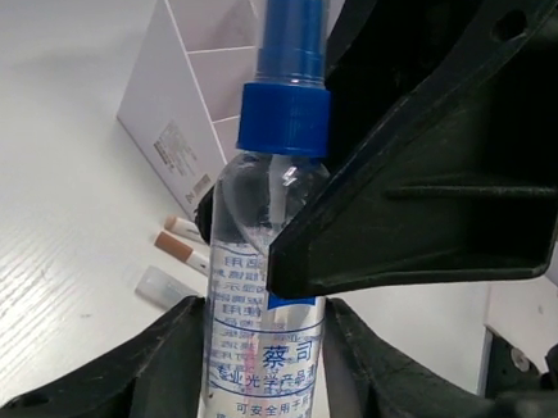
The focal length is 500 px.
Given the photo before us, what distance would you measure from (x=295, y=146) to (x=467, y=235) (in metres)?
0.06

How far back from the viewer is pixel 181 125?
1.357 feet

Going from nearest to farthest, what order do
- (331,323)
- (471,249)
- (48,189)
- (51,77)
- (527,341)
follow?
1. (331,323)
2. (471,249)
3. (48,189)
4. (51,77)
5. (527,341)

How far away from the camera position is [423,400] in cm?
7.0

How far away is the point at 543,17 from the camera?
0.379 feet

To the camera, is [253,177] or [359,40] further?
[359,40]

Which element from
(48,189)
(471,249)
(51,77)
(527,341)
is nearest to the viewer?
(471,249)

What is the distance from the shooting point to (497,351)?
56.4cm

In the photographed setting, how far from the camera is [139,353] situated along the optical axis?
0.10 m

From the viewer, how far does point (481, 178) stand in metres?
0.13

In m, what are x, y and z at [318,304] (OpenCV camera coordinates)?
(0.010, 0.025, 0.130)

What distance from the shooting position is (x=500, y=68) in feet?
0.42

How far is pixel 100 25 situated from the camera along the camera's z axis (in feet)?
1.75

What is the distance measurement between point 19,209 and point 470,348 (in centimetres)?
47.4

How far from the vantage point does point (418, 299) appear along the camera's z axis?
0.56 meters

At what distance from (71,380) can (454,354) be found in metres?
0.52

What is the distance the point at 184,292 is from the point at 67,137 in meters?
0.17

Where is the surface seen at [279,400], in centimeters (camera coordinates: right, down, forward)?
(0.0, 5.0, 12.6)

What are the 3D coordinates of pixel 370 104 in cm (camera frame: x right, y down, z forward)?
(3.0, -3.4, 16.6)

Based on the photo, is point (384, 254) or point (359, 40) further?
point (359, 40)

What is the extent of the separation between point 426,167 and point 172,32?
309mm

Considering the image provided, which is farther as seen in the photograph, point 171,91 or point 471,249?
point 171,91

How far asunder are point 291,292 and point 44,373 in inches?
10.17
